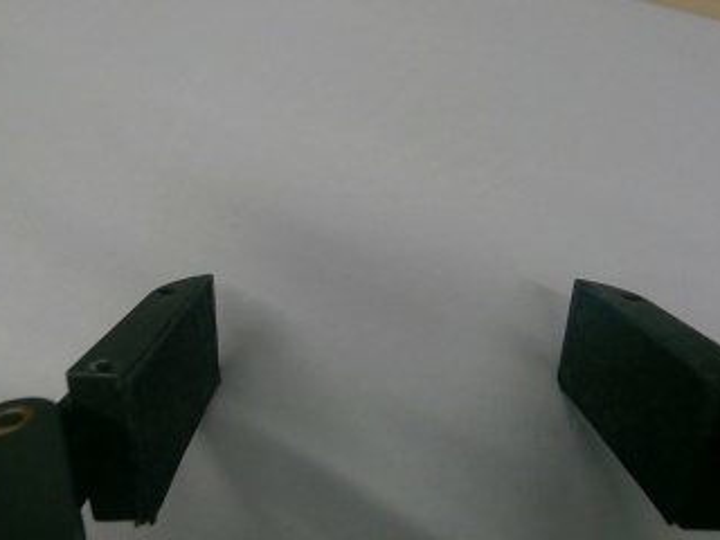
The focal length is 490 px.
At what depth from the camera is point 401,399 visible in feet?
0.329

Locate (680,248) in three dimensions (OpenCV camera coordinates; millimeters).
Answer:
(79, -5, 122)

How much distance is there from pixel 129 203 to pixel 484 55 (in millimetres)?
118

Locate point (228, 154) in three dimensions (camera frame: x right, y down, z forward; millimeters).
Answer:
(-36, -32, 133)

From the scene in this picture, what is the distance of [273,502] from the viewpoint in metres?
0.089

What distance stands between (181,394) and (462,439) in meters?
0.055

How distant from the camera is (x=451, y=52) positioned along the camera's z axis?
0.520 feet

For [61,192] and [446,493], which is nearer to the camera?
[446,493]

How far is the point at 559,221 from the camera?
0.410 ft

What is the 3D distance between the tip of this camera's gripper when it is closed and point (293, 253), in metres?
0.024

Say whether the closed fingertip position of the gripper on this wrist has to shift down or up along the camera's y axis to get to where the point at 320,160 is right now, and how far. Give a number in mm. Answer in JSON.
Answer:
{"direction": "up", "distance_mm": 36}

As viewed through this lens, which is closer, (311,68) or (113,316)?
(113,316)

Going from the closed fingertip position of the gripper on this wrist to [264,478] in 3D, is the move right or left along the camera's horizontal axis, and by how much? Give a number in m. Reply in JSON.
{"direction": "left", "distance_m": 0.023}

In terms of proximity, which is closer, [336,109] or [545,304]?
[545,304]

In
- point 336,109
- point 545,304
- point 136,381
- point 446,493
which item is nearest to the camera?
point 136,381

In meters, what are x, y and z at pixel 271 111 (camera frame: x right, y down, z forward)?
(-0.026, -0.046, 0.142)

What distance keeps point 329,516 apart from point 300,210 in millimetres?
70

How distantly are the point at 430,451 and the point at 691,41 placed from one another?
0.534ft

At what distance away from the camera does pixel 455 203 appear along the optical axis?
127mm

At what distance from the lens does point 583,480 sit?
3.69 inches

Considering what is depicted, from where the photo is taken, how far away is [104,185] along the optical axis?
126mm

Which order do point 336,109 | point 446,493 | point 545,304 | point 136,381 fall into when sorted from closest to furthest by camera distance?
point 136,381 → point 446,493 → point 545,304 → point 336,109

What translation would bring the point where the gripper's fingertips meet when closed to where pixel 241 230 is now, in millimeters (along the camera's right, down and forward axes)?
(-34, -16, 7)

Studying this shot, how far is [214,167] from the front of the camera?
13.0cm

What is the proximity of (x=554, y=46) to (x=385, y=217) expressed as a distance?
0.091 metres

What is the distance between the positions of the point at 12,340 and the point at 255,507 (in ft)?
0.213

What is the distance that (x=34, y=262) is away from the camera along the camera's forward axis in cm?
11.3
